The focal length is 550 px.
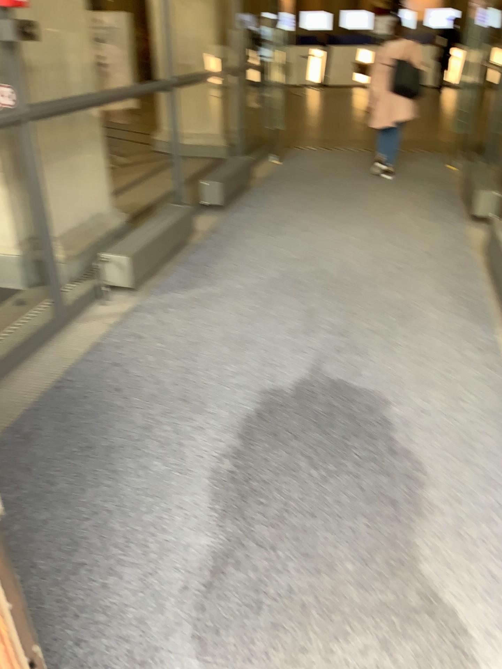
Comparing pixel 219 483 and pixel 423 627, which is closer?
pixel 423 627

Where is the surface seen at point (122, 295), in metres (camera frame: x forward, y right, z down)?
(3.55, -0.83, -0.24)

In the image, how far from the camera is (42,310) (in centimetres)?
338

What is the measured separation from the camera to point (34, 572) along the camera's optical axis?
173 centimetres

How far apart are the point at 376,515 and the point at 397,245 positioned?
290 centimetres

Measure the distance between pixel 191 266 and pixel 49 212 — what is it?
1.02 metres

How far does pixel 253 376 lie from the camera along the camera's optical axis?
272cm

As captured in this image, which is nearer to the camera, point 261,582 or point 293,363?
point 261,582

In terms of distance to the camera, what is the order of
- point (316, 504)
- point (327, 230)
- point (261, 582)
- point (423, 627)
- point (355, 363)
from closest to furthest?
point (423, 627), point (261, 582), point (316, 504), point (355, 363), point (327, 230)

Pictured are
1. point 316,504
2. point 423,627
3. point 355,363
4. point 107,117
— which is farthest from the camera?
point 107,117

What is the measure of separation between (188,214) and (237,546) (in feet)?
9.92

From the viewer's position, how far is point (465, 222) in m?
4.98

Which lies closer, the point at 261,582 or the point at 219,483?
the point at 261,582

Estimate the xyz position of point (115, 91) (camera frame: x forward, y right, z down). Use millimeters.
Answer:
(3363, -831, -1463)

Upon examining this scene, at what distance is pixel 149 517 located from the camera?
193 centimetres

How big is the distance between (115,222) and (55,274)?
1.49 m

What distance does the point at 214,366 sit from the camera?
2.81 meters

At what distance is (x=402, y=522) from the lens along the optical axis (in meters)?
1.89

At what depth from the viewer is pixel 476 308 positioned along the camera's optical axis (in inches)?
134

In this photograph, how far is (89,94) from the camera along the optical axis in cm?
317

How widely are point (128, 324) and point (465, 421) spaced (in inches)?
74.4

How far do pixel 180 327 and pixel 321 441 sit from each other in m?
1.24

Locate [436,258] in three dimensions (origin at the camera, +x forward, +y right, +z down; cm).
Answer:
(416, 139, -55)
